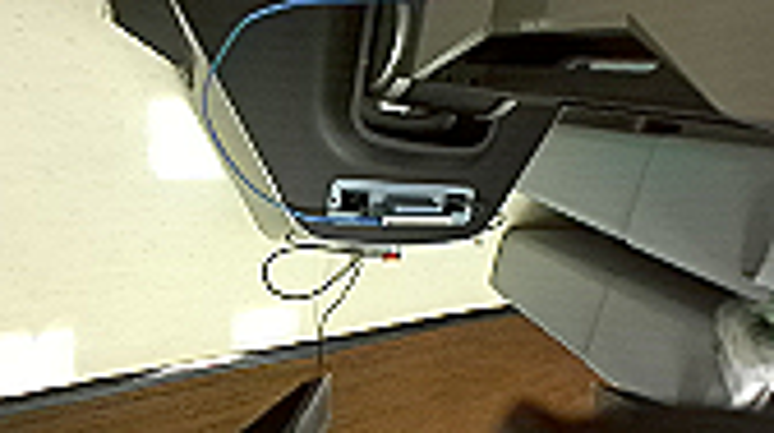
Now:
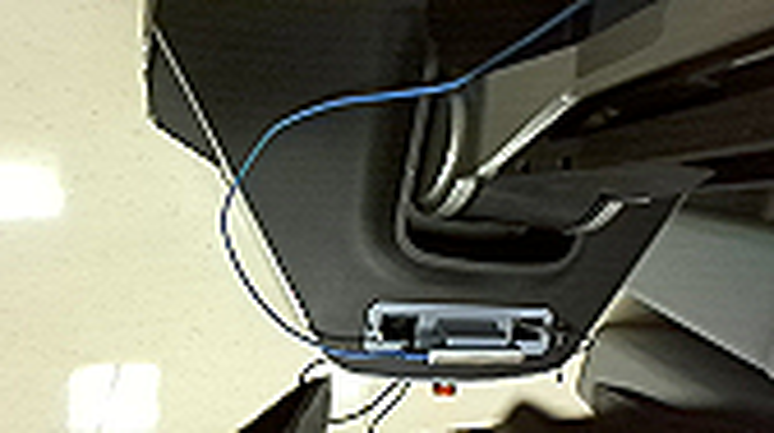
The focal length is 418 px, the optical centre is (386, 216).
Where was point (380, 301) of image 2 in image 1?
[340, 177]
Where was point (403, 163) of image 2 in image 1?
[355, 54]
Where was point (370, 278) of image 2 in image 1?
[331, 156]
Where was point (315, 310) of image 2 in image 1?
[286, 185]
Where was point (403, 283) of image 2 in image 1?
[358, 161]
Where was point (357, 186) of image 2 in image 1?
[317, 74]
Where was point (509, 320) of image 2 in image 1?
[440, 195]
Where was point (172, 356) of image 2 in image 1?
[131, 266]
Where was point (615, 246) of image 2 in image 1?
[520, 135]
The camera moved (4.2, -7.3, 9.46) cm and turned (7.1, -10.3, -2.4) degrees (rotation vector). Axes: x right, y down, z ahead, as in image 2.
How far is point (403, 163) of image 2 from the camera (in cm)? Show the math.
Same point in image 1: (355, 54)
Lens distortion: small
Corrected for the turn = (355, 54) rotated by (-7.1, 10.3, 2.4) degrees = (436, 111)
Parallax in y = 111 − 163 = -52 px
Pixels from centre = 111 − 216 = -105 px
Depth = (focal length × move down − pixels from centre × move ahead) ÷ parallax = (418 × (-7.3) − (-105) × 9.46) ÷ (-52) = (-3051.4 − (-993.3)) ÷ (-52) = -2058.1 ÷ (-52) = 39.6 cm
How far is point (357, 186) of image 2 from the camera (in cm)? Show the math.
Same point in image 1: (317, 74)
Lens distortion: small
Corrected for the turn = (317, 74) rotated by (-7.1, 10.3, 2.4) degrees = (399, 130)
Parallax in y = 130 − 186 = -56 px
Pixels from centre = 130 − 216 = -86 px
Depth = (focal length × move down − pixels from centre × move ahead) ÷ parallax = (418 × (-7.3) − (-86) × 9.46) ÷ (-56) = (-3051.4 − (-813.56)) ÷ (-56) = -2237.84 ÷ (-56) = 40.0 cm
